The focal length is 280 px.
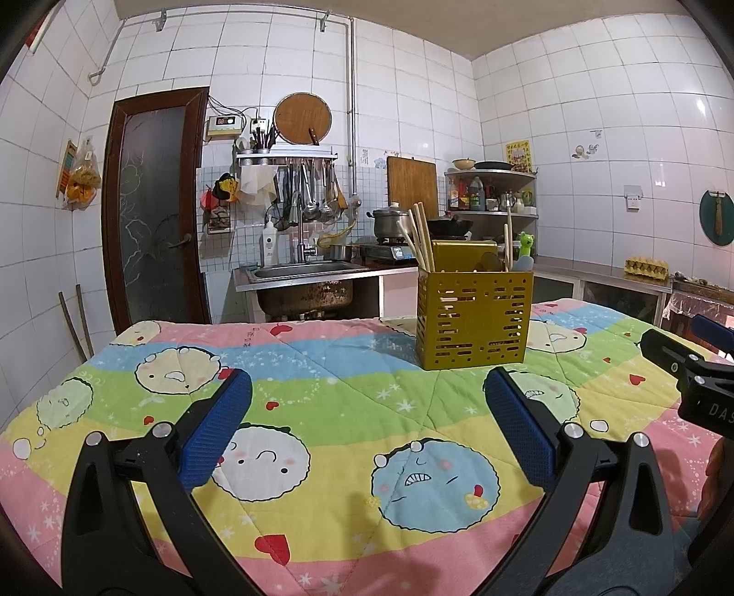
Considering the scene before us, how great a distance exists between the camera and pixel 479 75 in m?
2.003

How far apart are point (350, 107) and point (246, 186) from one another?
0.910 metres

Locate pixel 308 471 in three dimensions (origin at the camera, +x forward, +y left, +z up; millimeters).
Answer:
(187, 46, -141)

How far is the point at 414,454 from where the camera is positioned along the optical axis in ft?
0.679

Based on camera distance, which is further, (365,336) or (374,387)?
(365,336)

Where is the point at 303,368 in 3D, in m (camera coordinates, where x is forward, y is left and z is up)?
(0.355, 0.083, -0.100)

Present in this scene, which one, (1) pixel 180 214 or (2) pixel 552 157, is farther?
(2) pixel 552 157

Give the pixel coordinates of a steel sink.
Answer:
(302, 274)

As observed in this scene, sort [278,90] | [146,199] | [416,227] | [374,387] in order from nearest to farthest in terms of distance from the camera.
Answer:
[374,387] → [416,227] → [146,199] → [278,90]

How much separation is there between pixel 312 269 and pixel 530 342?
43.95 inches

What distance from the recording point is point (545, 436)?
62mm

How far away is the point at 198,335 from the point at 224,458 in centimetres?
32.5

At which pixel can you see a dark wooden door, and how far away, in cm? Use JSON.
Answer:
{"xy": [153, 206], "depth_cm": 120.7}

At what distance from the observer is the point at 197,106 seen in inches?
45.85

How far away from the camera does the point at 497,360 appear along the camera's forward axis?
356 millimetres

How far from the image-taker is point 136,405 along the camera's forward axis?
0.225 meters

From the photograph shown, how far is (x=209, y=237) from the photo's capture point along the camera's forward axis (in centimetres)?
138.8

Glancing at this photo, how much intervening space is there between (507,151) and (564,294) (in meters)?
1.428

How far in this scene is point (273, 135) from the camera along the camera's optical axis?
1406 millimetres
